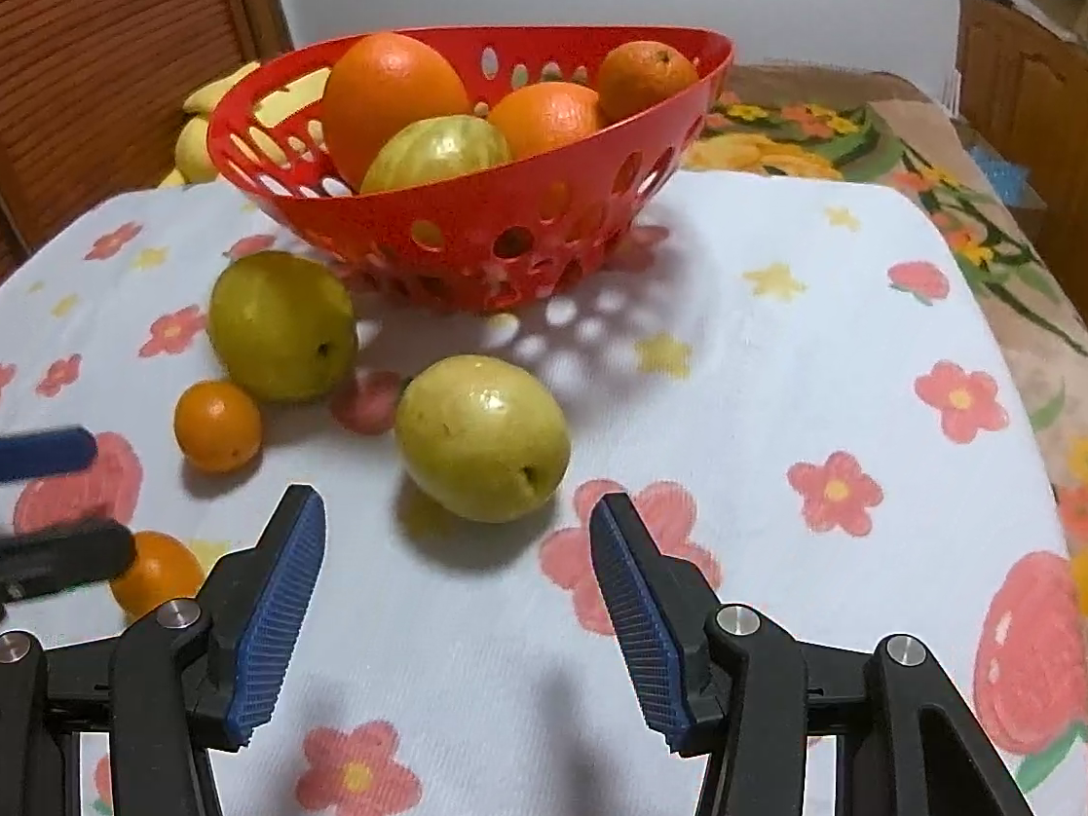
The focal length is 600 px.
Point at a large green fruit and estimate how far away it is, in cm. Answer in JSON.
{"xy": [280, 327], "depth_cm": 20.7}
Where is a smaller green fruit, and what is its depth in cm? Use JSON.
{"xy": [480, 435], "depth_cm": 16.0}
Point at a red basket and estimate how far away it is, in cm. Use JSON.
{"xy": [598, 185], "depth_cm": 18.4}
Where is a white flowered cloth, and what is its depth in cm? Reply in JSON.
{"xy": [812, 381], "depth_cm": 20.2}
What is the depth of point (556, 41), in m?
0.326
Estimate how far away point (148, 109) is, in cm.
95.3
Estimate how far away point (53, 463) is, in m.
0.187
